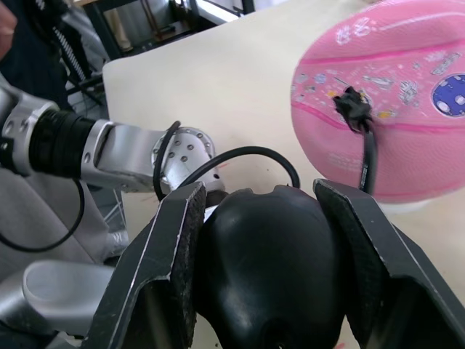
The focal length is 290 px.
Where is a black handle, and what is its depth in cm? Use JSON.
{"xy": [272, 269], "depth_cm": 6.6}
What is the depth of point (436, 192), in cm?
20.1
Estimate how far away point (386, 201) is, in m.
0.23
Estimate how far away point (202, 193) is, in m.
0.09
